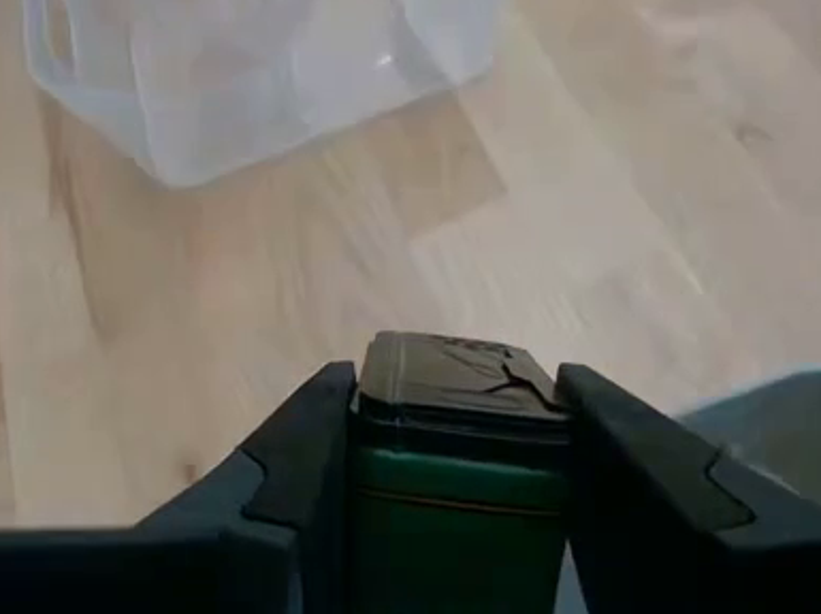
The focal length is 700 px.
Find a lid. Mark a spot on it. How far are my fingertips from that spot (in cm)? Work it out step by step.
Where the fingertips would meet: at (461, 386), depth ≈ 10.9 cm
Lid: at (455, 395), depth ≈ 8.9 cm
Forward = object depth - fingertip depth = 8.9 - 10.9 = -2.0 cm
Right of the fingertips ≈ -0.3 cm
Down from the fingertips ≈ -0.2 cm
Distance = sqrt(forward^2 + right^2 + down^2) = sqrt((-2.0)^2 + (-0.3)^2 + (-0.2)^2) = 2.0 cm
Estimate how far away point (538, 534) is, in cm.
8.3
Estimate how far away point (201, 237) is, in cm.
31.4
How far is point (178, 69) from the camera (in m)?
0.362
